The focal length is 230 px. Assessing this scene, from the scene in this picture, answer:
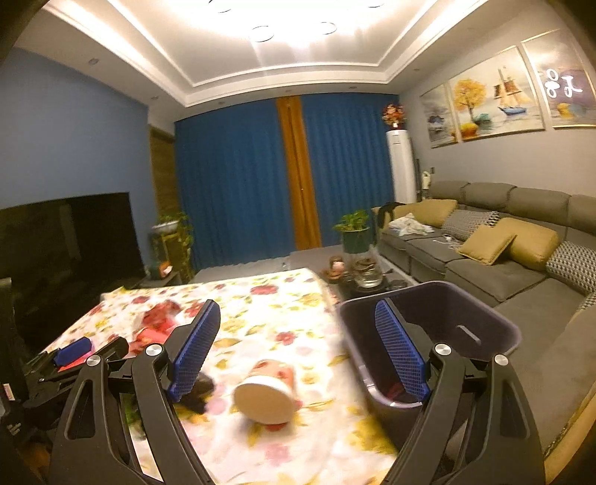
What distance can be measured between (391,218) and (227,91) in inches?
109.04

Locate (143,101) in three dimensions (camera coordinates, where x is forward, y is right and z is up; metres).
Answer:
(1.935, -1.867, 1.731)

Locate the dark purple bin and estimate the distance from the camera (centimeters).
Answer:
(447, 328), 34.6 centimeters

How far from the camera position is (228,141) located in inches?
121.48

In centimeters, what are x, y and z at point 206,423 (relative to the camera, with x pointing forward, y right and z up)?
(20.4, -11.2, -22.2)

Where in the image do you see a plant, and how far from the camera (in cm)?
(354, 231), 140.4 cm

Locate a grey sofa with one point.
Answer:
(503, 254)

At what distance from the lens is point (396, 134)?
287.7 centimetres

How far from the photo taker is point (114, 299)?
621 mm

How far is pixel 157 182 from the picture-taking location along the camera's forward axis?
2.55m

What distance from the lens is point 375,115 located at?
307.6 centimetres

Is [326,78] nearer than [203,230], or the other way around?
[326,78]

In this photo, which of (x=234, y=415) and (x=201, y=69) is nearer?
(x=234, y=415)

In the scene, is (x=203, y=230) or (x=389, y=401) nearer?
(x=389, y=401)

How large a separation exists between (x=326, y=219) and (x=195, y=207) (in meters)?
1.98

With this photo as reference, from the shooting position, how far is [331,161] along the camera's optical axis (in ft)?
10.53

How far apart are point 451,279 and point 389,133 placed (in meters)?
2.53

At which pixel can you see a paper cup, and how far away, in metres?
[266,392], 0.197 metres

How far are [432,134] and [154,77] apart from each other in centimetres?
349.2

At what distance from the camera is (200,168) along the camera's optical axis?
3128mm

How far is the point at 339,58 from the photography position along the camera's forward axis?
2262mm
